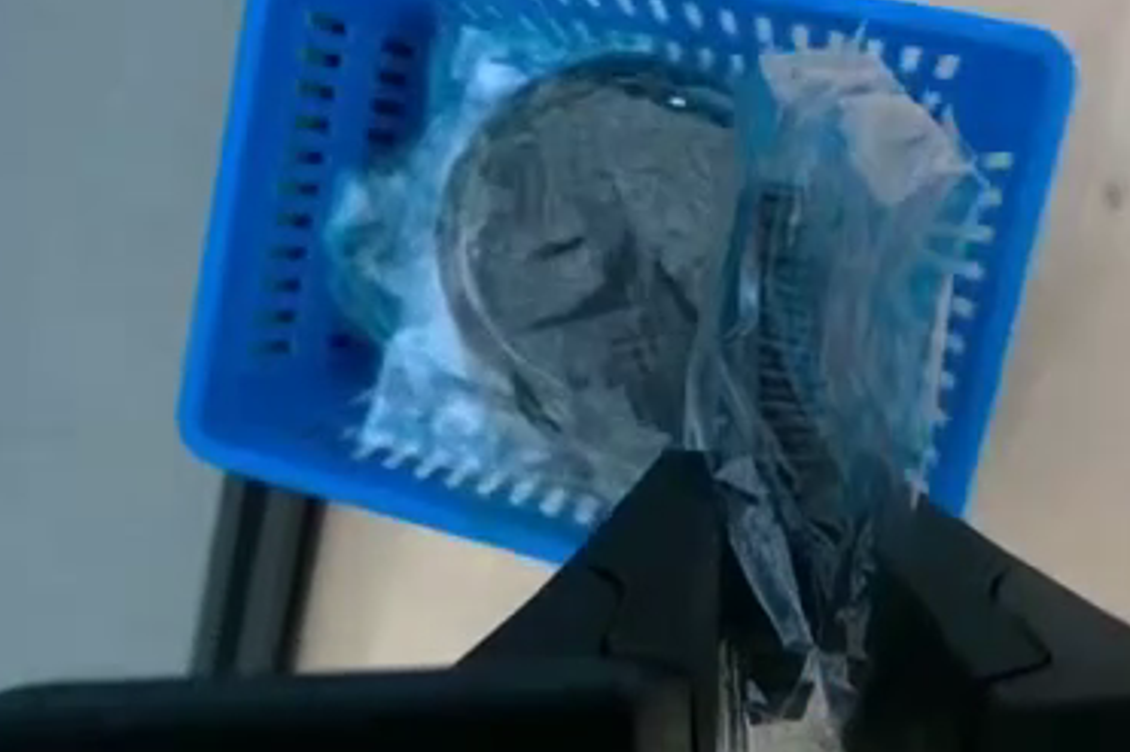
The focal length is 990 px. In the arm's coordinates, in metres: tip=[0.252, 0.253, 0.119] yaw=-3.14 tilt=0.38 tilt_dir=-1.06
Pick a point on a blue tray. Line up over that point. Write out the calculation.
Blue tray: pixel (296, 199)
Where the gripper would land: (817, 373)
Error right in the image ≈ -0.103 m
Error up in the image ≈ 0.037 m
Image right, in the arm's axes = (cos(yaw), sin(yaw)) = (cos(-3.14), sin(-3.14)) = (-1.000, -0.002)
Image up, in the arm's axes = (-sin(yaw), cos(yaw)) = (0.002, -1.000)
Move = error right * image right + error up * image up = -0.103 * (-1.000, -0.002) + 0.037 * (0.002, -1.000) = (0.103, -0.037) m
New position = tip + move = (0.252, 0.253) + (0.103, -0.037) = (0.355, 0.216) m
Distance to move = sqrt(0.103^2 + (-0.037)^2) = 0.109 m
Lined up already (within 0.02 m)? 0.109 >= 0.02, so no
